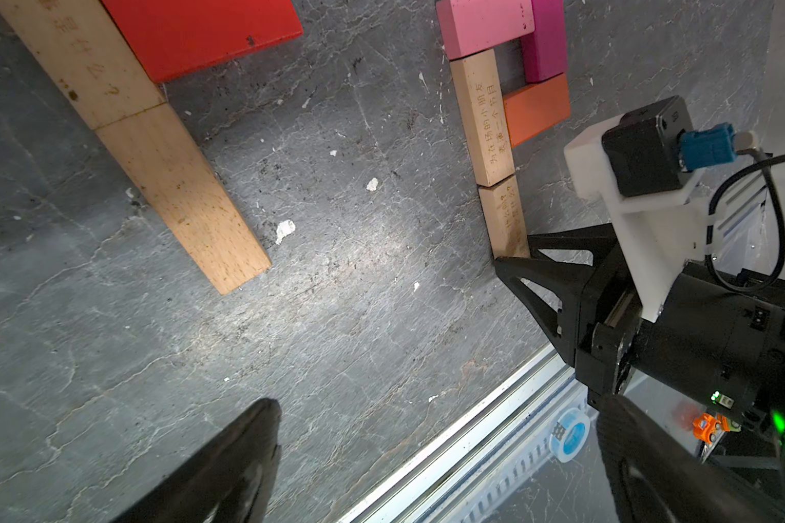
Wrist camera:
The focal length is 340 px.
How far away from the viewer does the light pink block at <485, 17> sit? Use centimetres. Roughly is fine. 20 cm.
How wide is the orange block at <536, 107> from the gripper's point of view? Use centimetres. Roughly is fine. 3 cm.
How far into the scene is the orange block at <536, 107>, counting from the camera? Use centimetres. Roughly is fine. 23 cm.
